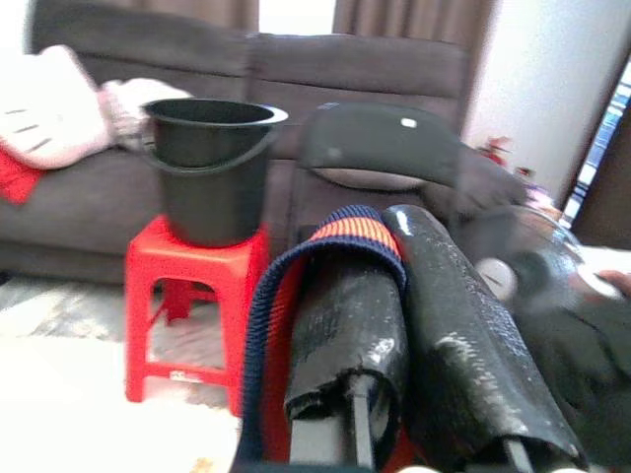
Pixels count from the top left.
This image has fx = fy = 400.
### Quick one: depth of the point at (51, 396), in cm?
Approx. 100 cm.

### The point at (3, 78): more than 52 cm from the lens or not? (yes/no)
Yes.

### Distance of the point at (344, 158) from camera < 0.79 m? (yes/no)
No.

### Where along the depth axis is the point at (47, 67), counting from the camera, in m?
Approx. 1.19 m.

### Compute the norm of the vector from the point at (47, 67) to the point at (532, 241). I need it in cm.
Approx. 148 cm.

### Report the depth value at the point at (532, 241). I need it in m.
Approx. 1.04 m.

